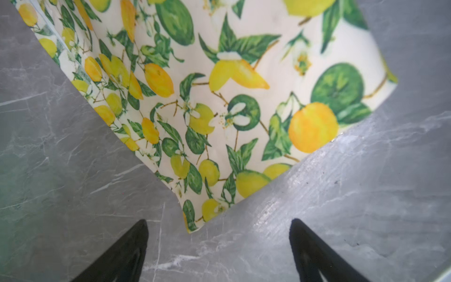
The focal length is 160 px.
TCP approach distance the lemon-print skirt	2 cm
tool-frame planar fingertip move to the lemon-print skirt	0 cm to the right, 7 cm up
